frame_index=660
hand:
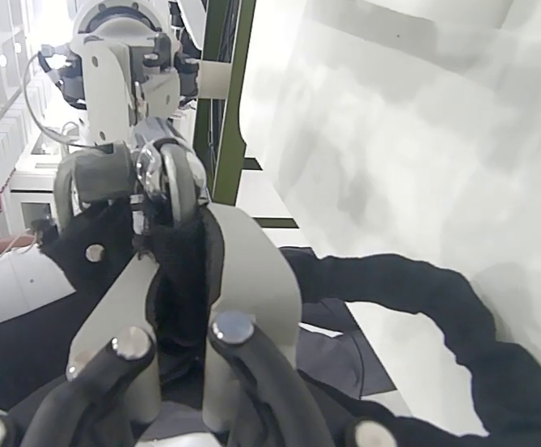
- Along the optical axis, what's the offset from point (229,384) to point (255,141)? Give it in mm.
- 490 millimeters
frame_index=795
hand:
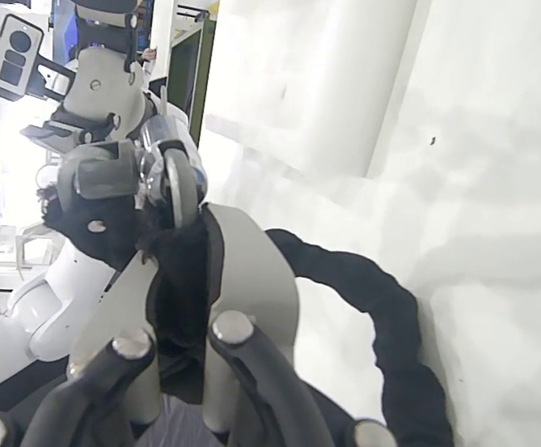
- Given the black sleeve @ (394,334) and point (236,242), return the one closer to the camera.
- point (236,242)
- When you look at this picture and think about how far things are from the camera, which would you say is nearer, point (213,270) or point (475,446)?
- point (213,270)
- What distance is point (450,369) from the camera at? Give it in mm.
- 221 millimeters
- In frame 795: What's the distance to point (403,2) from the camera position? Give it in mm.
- 258 millimeters
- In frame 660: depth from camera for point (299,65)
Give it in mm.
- 438 millimeters
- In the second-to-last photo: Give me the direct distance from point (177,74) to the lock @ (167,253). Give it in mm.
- 169 millimeters
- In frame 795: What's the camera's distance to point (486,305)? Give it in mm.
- 208 millimeters
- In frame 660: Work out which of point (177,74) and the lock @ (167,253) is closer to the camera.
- the lock @ (167,253)
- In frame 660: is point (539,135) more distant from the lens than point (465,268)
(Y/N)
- N
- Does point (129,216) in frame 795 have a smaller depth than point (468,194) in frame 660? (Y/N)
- Y
